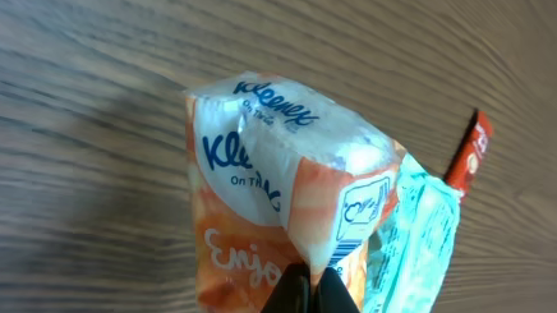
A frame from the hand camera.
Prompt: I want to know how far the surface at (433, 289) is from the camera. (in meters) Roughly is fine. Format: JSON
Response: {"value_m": 0.27}

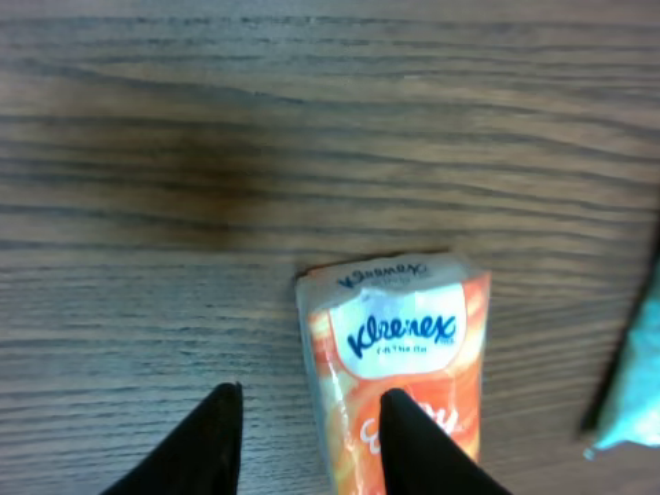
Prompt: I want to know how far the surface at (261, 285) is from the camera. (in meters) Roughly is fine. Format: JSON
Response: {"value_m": 0.13}

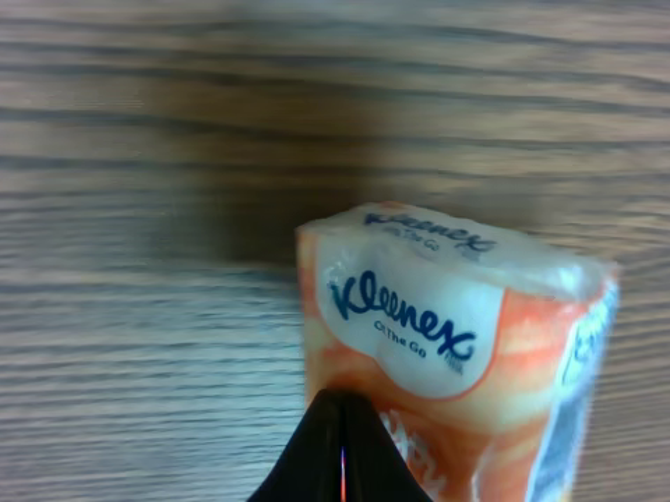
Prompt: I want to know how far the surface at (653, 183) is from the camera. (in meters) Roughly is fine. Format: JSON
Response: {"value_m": 0.11}

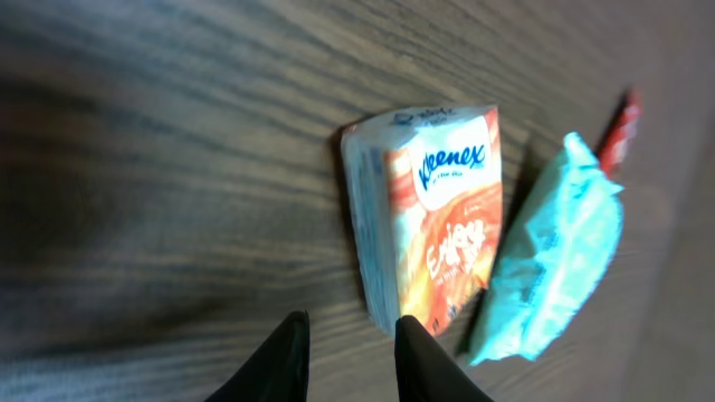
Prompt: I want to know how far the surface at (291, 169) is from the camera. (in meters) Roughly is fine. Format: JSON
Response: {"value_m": 0.11}

